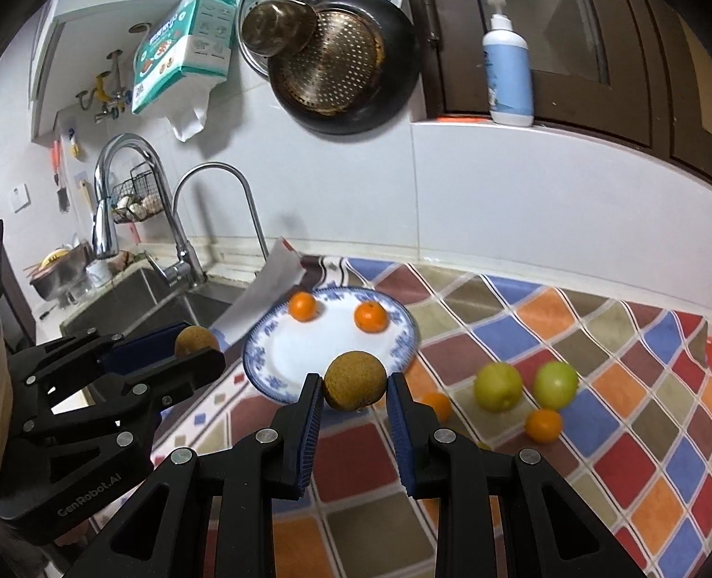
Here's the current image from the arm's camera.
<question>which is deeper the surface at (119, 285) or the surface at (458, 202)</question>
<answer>the surface at (119, 285)</answer>
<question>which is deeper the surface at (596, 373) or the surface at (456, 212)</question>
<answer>the surface at (456, 212)</answer>
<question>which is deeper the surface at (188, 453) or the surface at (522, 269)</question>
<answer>the surface at (522, 269)</answer>
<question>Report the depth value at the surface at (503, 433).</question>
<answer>22.1cm</answer>
